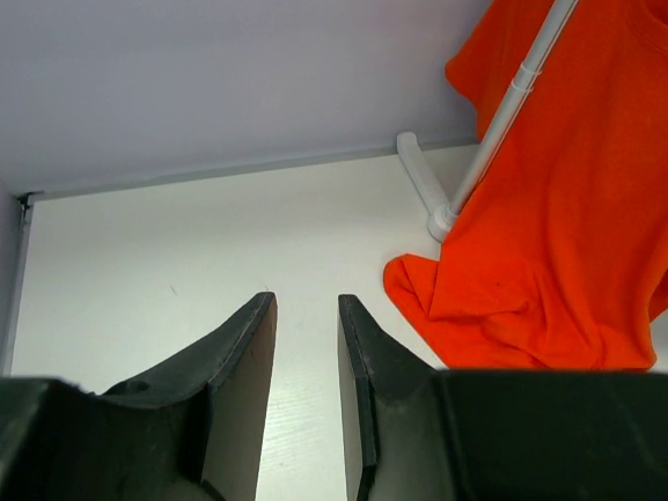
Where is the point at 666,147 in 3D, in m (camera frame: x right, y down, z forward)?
(0.326, -0.101, 0.449)

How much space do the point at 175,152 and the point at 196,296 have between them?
23.9 cm

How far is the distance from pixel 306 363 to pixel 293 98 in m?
0.376

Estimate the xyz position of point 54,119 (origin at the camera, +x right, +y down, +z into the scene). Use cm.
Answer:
(-37.4, -17.6, 58.9)

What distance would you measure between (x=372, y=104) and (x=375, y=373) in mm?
671

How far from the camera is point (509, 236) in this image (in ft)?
2.011

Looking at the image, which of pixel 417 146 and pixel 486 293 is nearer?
pixel 486 293

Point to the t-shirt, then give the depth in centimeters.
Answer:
(569, 197), 54.4 centimeters

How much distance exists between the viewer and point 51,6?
0.480 metres

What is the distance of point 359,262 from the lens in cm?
64.1

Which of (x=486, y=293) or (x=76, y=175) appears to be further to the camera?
(x=76, y=175)

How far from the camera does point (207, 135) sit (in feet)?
2.212

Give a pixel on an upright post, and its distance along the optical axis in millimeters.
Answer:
[511,98], 482 millimeters

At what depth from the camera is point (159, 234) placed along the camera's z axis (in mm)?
643

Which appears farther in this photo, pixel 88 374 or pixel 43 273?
pixel 43 273

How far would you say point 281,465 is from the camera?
1.591 ft

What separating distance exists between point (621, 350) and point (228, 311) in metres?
0.493

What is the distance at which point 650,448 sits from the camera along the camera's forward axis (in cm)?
3.2

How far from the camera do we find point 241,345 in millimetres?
96
